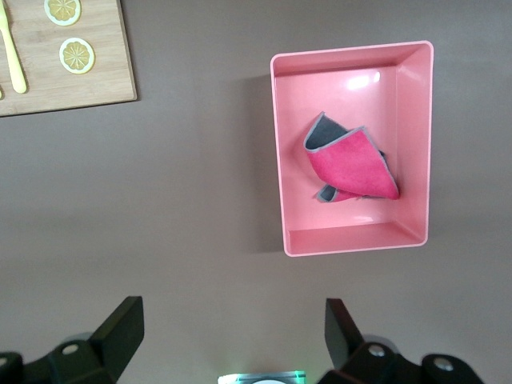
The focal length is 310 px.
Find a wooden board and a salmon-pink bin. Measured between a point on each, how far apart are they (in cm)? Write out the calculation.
Wooden board: pixel (56, 88), depth ≈ 54.8 cm
Salmon-pink bin: pixel (376, 87), depth ≈ 56.2 cm
Difference across the image ≈ 57.7 cm
Depth difference = 56.2 - 54.8 = 1.4 cm
Total distance = √(difference across the image² + depth difference²) = √(57.7² + 1.4²) = 57.7 cm
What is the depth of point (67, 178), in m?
0.60
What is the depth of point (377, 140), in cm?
58.4
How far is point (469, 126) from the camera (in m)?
0.57
